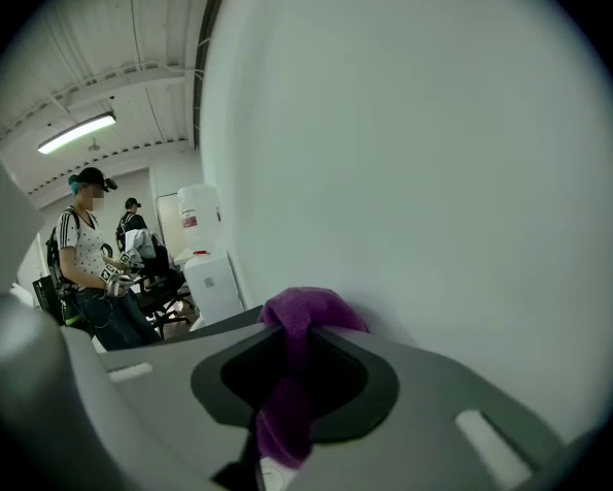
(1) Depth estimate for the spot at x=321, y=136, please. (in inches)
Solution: 4.9
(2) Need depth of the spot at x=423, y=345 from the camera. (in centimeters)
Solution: 10.3
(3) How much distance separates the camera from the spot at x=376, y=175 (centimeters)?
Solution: 10.1
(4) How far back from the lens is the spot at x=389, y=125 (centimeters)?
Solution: 8.1
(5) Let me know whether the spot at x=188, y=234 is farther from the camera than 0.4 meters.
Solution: yes
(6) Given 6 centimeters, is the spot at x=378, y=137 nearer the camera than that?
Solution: no
